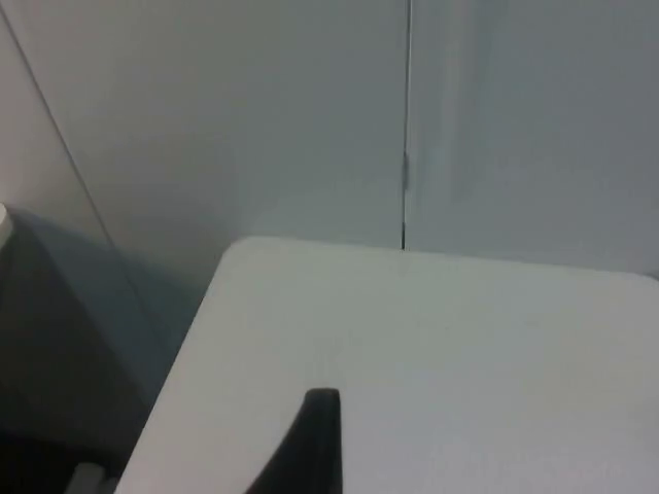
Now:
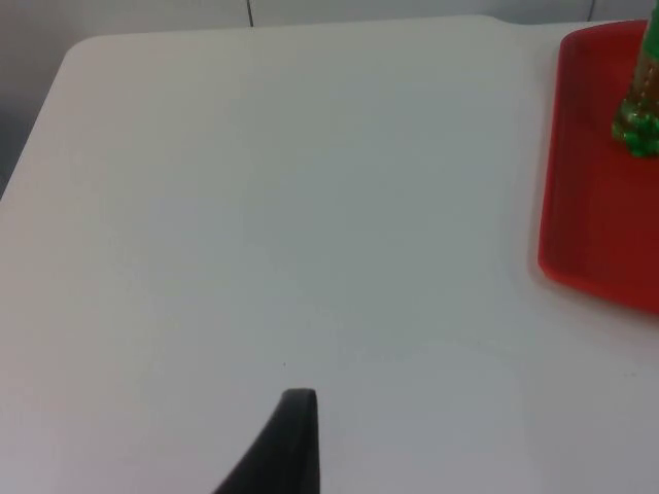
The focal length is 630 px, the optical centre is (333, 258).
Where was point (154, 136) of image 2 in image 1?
[294, 376]
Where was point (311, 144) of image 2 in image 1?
[448, 421]
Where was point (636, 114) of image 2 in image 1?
out of view
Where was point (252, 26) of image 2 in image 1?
[403, 249]
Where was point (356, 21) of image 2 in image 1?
[510, 259]
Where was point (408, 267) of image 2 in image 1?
out of view
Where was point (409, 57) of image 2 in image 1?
[562, 319]
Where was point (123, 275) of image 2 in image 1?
out of view
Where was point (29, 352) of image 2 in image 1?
out of view
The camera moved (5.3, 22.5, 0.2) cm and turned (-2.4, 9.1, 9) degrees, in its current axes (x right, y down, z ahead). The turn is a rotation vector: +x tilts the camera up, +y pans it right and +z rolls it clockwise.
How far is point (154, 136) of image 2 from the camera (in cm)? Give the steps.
Match in image 1: (294, 376)
Lens distortion: small
With the camera's turn undone = (294, 376) rotated by (2.4, -9.1, -9) degrees = (210, 364)
Parallax in y = 364 - 136 = 228 px
Pixels from centre = 364 - 258 = 106 px
Depth = (focal length * move down - pixels from centre * move ahead) / parallax = (630 * 22.5 - 106 * 0.2) / 228 = (14175 - 21.2) / 228 = 14153.8 / 228 = 62.1 cm
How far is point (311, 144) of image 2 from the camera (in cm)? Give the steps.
Match in image 1: (448, 421)
Lens distortion: small
With the camera's turn undone = (448, 421) rotated by (2.4, -9.1, -9) degrees = (368, 379)
Parallax in y = 379 - 144 = 235 px
Pixels from centre = 379 - 258 = 121 px
Depth = (focal length * move down - pixels from centre * move ahead) / parallax = (630 * 22.5 - 121 * 0.2) / 235 = (14175 - 24.2) / 235 = 14150.8 / 235 = 60.2 cm
